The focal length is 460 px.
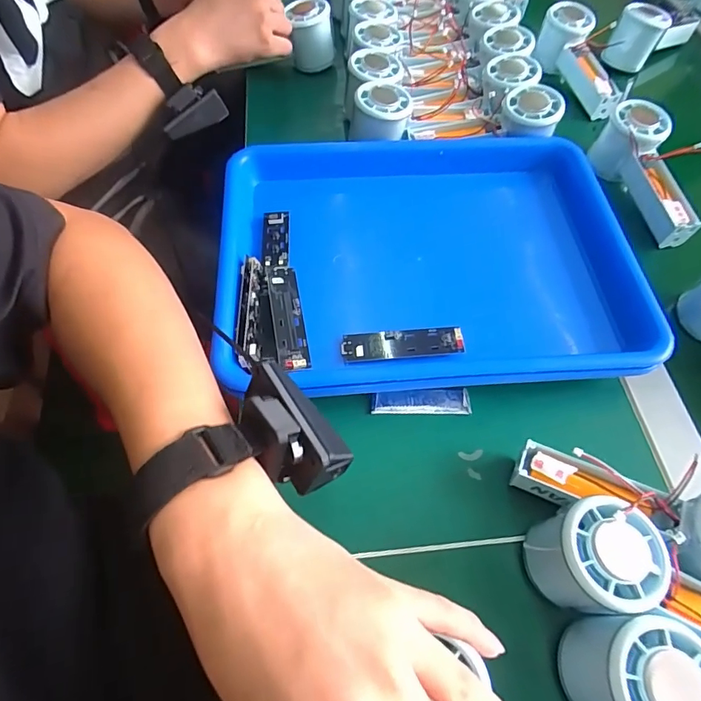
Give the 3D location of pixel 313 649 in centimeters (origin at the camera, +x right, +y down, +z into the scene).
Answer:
(-1.3, 10.9, 17.0)

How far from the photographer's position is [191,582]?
0.19 metres

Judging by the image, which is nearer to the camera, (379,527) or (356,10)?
(379,527)

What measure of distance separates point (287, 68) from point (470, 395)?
487 millimetres

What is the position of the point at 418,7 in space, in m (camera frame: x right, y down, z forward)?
(0.085, -0.431, 0.583)

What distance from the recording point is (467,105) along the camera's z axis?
1.590 ft

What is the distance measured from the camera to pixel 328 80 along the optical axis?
58.6 centimetres

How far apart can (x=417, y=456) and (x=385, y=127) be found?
319mm

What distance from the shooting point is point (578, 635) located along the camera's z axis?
0.26 m

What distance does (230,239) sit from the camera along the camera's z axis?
395mm

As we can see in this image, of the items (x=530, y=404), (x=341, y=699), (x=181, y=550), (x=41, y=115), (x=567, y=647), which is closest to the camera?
(x=341, y=699)

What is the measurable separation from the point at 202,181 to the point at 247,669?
55.8 cm

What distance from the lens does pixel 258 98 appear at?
572mm

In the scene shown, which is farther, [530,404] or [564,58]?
[564,58]

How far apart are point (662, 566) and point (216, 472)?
23.6cm

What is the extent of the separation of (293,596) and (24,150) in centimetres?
49.7

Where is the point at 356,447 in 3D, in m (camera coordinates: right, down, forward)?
(0.004, 0.070, 0.334)

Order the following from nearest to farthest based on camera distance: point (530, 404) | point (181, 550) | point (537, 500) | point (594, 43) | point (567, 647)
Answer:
point (181, 550), point (567, 647), point (537, 500), point (530, 404), point (594, 43)

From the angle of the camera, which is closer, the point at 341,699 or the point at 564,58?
the point at 341,699

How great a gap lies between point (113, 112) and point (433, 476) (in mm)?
462

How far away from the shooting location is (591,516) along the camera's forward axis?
0.847 feet

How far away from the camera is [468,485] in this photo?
0.32 metres

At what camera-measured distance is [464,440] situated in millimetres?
340
